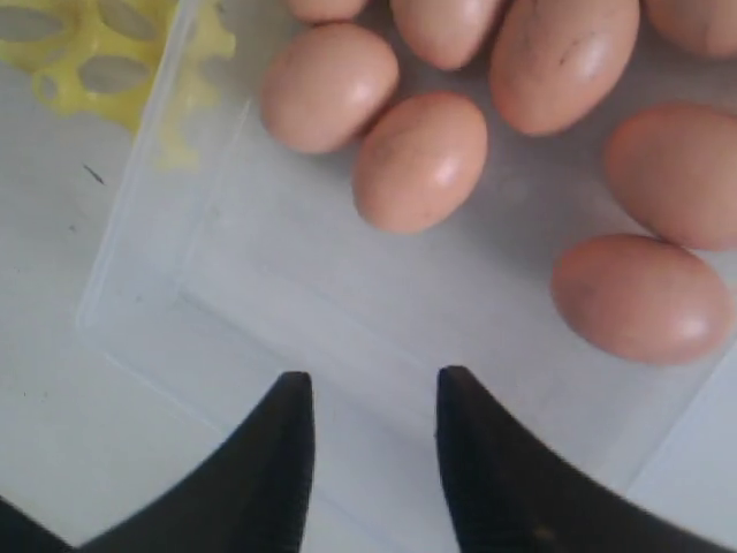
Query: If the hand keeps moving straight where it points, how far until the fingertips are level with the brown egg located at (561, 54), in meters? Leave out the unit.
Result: 0.089
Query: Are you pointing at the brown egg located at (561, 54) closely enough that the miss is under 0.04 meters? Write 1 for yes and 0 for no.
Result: 0
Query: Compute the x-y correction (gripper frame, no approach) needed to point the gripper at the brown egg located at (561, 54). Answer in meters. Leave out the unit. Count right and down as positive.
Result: (0.061, -0.069)
